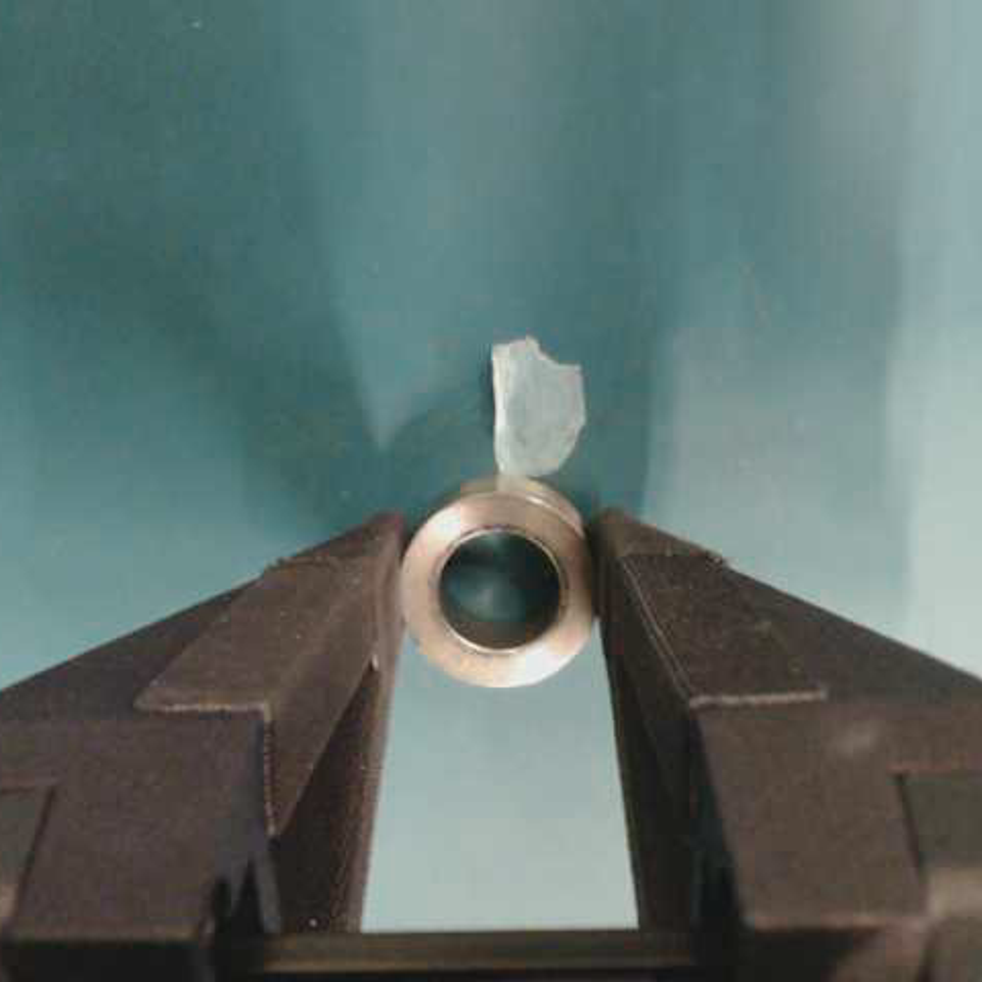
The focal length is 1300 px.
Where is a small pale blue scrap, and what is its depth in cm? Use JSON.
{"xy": [534, 406], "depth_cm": 16.6}
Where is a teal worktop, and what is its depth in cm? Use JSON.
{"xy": [968, 307], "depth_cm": 16.4}
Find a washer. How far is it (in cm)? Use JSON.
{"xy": [500, 584], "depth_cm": 17.8}
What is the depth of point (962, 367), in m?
0.166
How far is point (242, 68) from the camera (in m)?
0.156
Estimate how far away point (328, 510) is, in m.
0.168
